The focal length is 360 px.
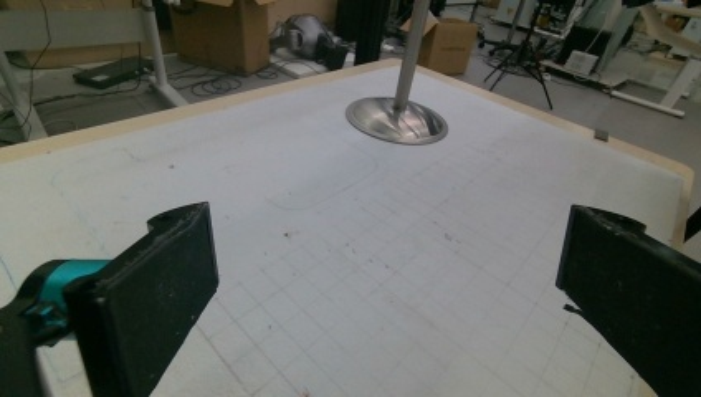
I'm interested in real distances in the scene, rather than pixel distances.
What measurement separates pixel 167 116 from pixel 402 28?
307.3 centimetres

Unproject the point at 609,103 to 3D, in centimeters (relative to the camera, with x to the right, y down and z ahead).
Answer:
(201.5, -74.2, 277.5)

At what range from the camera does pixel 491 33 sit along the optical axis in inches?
143.14

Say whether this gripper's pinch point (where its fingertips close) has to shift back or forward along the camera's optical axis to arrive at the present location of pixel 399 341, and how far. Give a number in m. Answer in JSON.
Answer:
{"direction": "forward", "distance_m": 0.130}

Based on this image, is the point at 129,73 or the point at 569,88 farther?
the point at 569,88

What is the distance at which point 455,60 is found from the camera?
2.79 metres

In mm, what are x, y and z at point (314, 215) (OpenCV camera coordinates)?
(-33, 16, 336)

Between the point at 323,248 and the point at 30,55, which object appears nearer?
the point at 323,248

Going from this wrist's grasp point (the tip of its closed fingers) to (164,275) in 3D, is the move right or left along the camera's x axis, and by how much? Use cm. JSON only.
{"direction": "left", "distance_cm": 4.5}

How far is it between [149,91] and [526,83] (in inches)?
106.79

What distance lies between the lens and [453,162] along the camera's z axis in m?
0.45

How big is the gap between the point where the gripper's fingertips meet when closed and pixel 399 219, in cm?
23.6

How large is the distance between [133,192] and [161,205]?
3.4 centimetres

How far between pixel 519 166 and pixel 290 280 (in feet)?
1.12

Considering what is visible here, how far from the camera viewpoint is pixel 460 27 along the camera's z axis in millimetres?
2630

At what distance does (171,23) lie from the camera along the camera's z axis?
2287 mm

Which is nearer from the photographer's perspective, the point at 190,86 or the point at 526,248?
the point at 526,248

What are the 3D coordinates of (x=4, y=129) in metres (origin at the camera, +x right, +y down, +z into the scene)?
(-1.421, -0.282, 1.463)

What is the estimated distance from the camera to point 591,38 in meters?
2.95

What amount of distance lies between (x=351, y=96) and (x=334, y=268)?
36.2 cm

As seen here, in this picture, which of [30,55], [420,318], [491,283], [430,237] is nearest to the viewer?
[420,318]

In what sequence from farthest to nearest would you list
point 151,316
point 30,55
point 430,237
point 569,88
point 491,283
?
point 569,88 → point 30,55 → point 430,237 → point 491,283 → point 151,316

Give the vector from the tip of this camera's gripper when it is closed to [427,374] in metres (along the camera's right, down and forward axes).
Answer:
(0.039, 0.105, 0.114)

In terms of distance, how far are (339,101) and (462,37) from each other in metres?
2.54

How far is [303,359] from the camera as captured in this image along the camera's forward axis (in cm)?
22.5

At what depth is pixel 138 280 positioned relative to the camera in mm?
61

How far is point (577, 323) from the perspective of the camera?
273 millimetres
